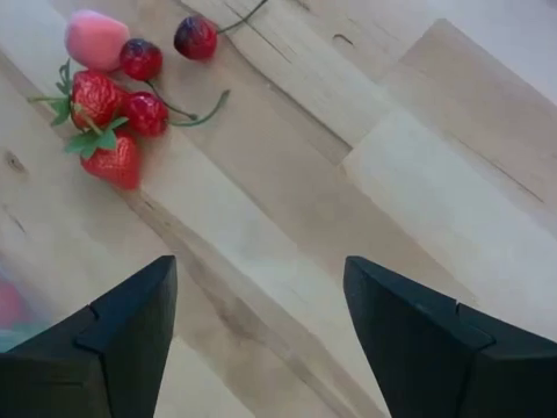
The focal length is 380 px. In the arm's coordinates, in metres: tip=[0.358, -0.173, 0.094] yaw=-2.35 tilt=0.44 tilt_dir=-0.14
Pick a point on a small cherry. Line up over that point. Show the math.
Small cherry: at (196, 34)
Spot straight below the gripper: (305, 240)
Gap right in the picture ≈ -0.052 m
Gap up in the picture ≈ 0.106 m
Picture right, in the arm's axes = (cos(yaw), sin(yaw)) = (cos(-2.35), sin(-2.35)) = (-0.703, -0.711)
Picture up, in the arm's axes = (-sin(yaw), cos(yaw)) = (0.711, -0.703)
Move = gap right × picture right + gap up × picture up = -0.052 × (-0.703, -0.711) + 0.106 × (0.711, -0.703) = (0.112, -0.038) m
Goal = tip + move = (0.358, -0.173) + (0.112, -0.038) = (0.470, -0.211) m
Distance to move = √(0.112² + (-0.038)²) = 0.118 m
Lined up already (within 0.02 m)? 0.118 ≥ 0.02, so no
